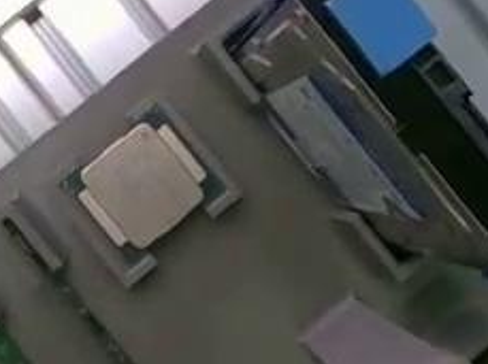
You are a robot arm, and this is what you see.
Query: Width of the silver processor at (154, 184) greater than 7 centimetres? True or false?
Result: False.
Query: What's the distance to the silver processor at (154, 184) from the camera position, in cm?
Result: 36.0 centimetres.
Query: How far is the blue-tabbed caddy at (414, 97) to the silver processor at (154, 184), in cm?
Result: 15.2 centimetres.
